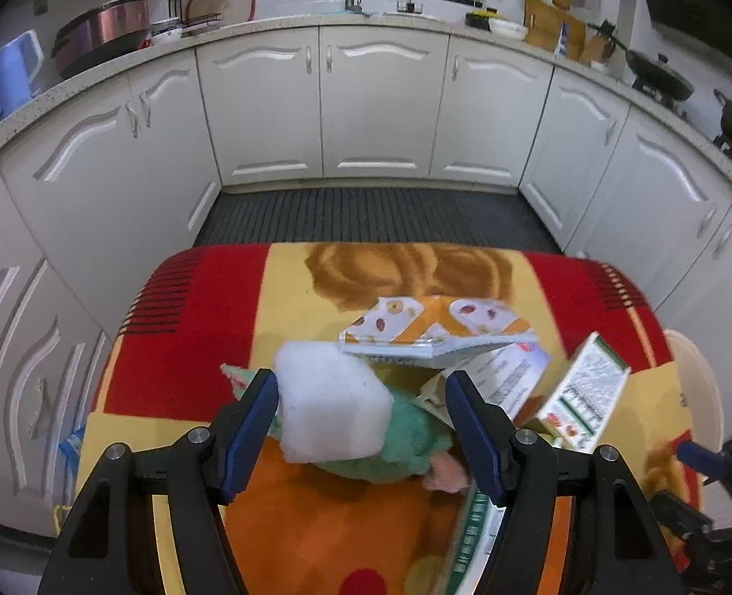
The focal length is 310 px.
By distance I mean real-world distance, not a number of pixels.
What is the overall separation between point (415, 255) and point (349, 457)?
8.24 inches

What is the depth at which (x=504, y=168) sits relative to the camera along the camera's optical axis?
1.236 m

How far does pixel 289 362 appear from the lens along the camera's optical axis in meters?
0.129

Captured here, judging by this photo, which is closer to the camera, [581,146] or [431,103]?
[581,146]

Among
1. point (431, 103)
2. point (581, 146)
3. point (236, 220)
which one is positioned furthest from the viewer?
point (236, 220)

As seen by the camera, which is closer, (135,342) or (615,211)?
(135,342)

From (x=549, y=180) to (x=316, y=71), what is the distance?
101.5 centimetres

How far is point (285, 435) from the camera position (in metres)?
0.111

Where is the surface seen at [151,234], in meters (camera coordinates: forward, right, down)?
(0.678, -0.584, -0.175)

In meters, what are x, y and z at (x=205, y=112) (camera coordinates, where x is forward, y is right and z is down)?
(0.920, -0.625, -0.726)

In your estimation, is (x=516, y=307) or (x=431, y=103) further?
(x=431, y=103)

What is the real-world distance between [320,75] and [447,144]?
0.588m

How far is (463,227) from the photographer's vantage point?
45.60 inches

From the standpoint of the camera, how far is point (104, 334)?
0.478m

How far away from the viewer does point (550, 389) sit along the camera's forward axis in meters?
0.200

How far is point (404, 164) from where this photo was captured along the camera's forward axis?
3.994 feet

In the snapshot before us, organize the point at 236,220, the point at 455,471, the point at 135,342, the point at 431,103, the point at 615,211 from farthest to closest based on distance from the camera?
1. the point at 236,220
2. the point at 431,103
3. the point at 615,211
4. the point at 135,342
5. the point at 455,471

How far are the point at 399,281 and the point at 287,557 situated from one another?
22.8cm

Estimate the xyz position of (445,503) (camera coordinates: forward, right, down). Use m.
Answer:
(0.153, 0.049, 0.126)

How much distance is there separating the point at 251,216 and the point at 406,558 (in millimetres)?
1222

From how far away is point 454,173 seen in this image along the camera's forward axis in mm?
1252

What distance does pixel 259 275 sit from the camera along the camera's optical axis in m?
0.265

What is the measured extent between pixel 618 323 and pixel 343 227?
987 mm
